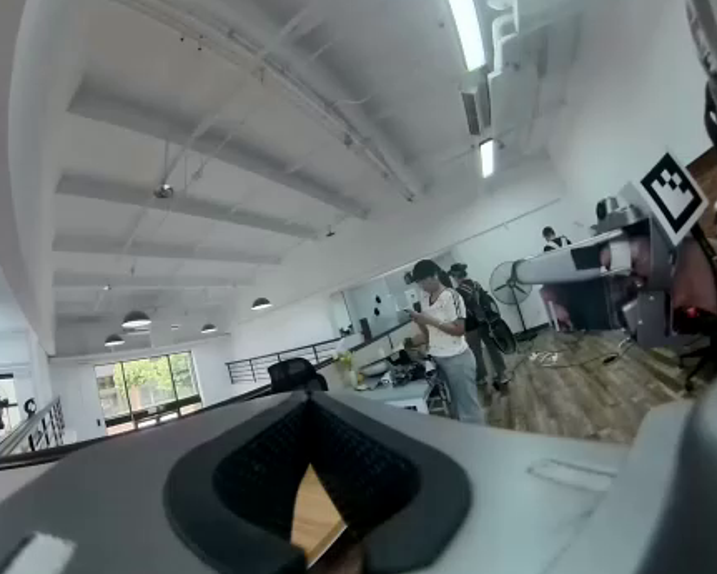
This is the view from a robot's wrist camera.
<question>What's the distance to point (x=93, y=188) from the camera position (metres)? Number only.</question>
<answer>2.06</answer>
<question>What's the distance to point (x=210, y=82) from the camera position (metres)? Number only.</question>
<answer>1.69</answer>
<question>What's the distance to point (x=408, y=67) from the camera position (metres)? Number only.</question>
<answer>2.22</answer>
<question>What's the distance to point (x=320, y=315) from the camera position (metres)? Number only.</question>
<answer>6.24</answer>
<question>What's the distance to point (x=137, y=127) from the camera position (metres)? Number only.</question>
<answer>1.57</answer>
